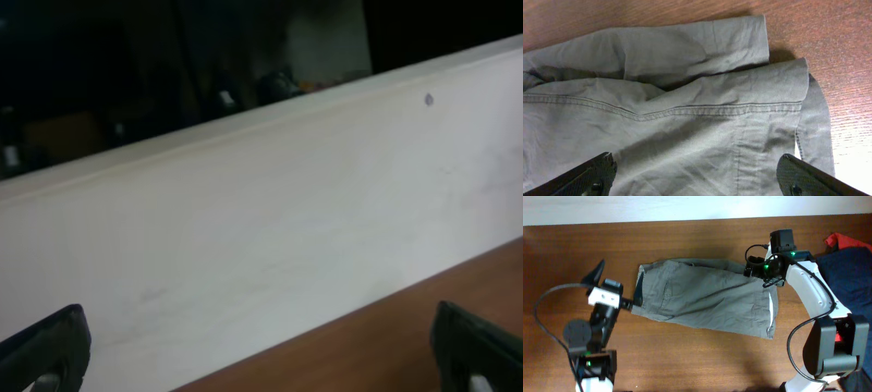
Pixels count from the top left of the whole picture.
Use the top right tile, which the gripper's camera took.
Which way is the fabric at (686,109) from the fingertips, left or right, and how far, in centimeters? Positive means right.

-1.0

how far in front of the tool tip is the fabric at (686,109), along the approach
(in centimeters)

8.2

